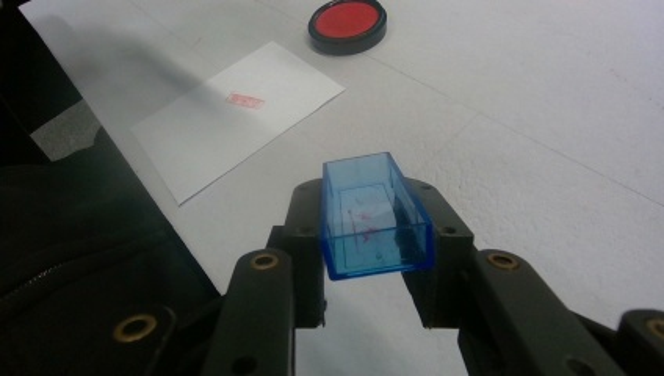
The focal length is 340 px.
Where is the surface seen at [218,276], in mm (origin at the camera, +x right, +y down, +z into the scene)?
(-65, 52, 196)

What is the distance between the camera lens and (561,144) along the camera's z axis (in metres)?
0.21

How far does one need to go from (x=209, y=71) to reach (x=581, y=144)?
29.3 centimetres

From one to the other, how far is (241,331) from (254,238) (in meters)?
0.16

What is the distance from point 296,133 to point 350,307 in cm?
12.9

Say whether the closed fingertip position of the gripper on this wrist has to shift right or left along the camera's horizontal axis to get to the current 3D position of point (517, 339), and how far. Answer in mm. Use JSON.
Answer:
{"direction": "right", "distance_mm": 19}

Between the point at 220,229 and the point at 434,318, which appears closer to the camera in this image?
the point at 434,318

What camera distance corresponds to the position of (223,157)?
247 millimetres

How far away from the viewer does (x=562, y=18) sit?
10.68 inches

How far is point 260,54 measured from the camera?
0.31 meters

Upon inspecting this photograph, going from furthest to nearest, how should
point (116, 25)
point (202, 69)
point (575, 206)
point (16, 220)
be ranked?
point (116, 25)
point (202, 69)
point (16, 220)
point (575, 206)

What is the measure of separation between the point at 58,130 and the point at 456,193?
4.630 ft

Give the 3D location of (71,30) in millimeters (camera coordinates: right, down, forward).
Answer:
(-301, -181, 390)

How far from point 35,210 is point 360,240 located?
10.51 inches

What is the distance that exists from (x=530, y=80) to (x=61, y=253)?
1.061 ft

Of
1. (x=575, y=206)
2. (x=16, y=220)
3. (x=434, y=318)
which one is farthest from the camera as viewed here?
(x=16, y=220)

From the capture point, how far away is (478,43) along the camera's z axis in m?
0.27

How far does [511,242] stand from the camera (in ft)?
0.59

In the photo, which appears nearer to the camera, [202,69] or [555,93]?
[555,93]

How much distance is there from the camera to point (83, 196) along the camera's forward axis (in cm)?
25.9

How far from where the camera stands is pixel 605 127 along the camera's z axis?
0.21 meters

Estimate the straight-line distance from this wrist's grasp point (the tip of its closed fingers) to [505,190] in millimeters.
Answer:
126

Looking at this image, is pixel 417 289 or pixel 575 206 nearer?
pixel 417 289

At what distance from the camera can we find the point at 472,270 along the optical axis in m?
0.07

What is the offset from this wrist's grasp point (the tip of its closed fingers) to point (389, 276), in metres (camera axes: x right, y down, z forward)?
(0.022, 0.041, 0.069)

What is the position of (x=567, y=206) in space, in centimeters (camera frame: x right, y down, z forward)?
(13.0, 1.0, 18.6)

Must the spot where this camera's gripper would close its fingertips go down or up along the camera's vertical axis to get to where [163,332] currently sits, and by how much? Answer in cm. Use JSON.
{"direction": "down", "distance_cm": 1.7}
